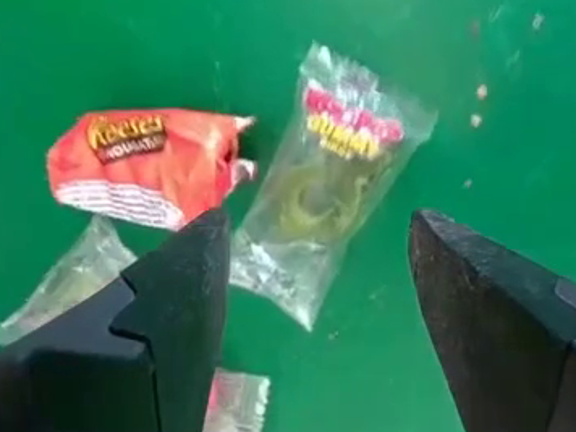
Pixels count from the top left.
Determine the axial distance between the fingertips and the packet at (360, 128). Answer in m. Still 0.038 metres.
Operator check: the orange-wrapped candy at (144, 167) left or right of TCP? Left, I think.
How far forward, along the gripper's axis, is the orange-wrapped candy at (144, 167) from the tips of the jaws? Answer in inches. About 2.1 inches.
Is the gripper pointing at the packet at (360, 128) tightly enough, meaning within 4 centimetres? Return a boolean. true
